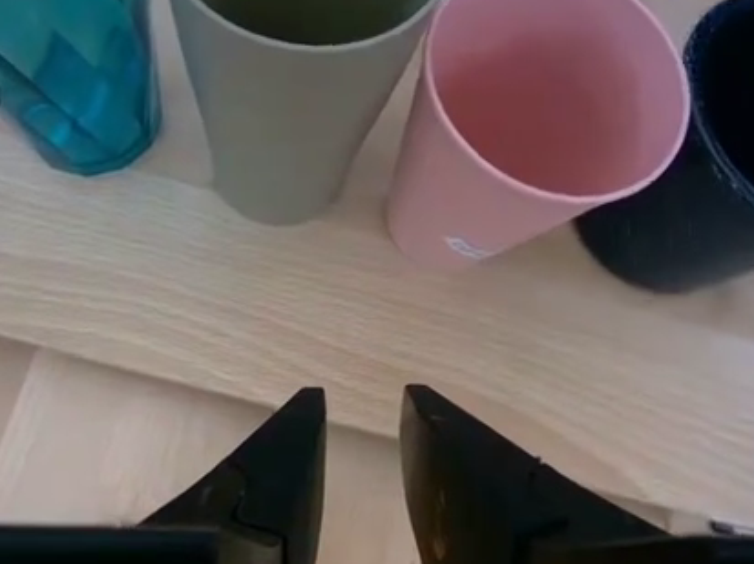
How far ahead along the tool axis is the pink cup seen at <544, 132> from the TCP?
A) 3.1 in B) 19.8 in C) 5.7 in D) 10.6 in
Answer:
C) 5.7 in
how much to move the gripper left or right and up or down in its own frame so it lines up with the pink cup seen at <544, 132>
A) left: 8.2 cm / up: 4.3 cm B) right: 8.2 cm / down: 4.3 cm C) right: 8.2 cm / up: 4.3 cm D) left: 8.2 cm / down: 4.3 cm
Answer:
C) right: 8.2 cm / up: 4.3 cm
